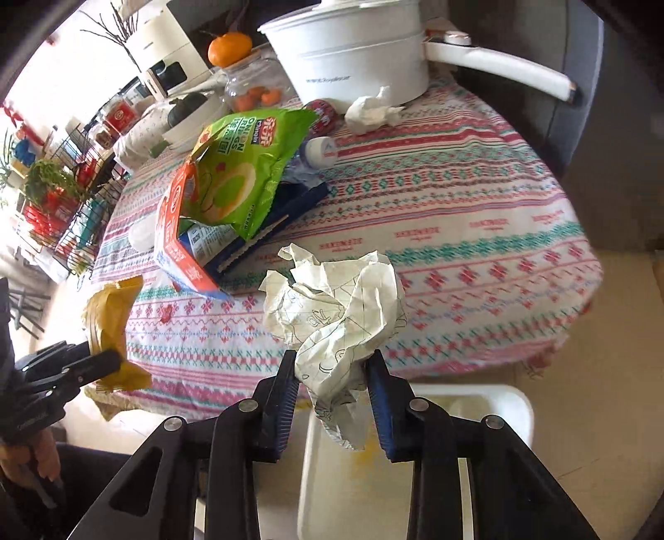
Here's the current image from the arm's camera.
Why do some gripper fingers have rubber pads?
Rubber adds friction, so objects are less likely to slip.
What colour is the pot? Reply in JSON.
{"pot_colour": "white"}
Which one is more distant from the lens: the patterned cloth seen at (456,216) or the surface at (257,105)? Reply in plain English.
When the patterned cloth seen at (456,216) and the surface at (257,105) are compared by camera distance, the farther is the surface at (257,105).
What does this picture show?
A black gripper holds a crumpled piece of paper above a white bin, beside a cloth-covered table with a white pot and snack packaging on it.
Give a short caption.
Gripper clearing up crumpled paper
